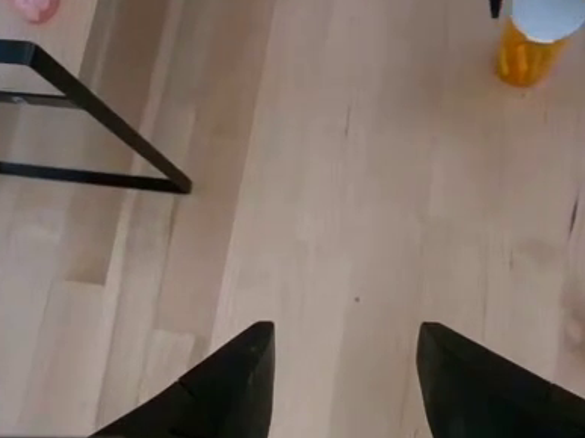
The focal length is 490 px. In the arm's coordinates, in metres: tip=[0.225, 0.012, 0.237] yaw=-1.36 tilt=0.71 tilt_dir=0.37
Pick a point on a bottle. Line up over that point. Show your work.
Bottle: at (547, 14)
Where the gripper would land: (362, 415)
Error right in the image: about 0.126 m
Error up in the image: about 0.230 m
Image right, in the arm's axes = (cos(yaw), sin(yaw)) = (cos(-1.36), sin(-1.36)) = (0.209, -0.978)
Image up, in the arm's axes = (-sin(yaw), cos(yaw)) = (0.978, 0.209)
Move = error right * image right + error up * image up = 0.126 * (0.209, -0.978) + 0.230 * (0.978, 0.209) = (0.251, -0.075) m
Target = tip + move = (0.225, 0.012) + (0.251, -0.075) = (0.476, -0.063) m
Distance to move = sqrt(0.251^2 + (-0.075)^2) = 0.262 m
Lined up already (within 0.02 m)? 0.262 >= 0.02, so no
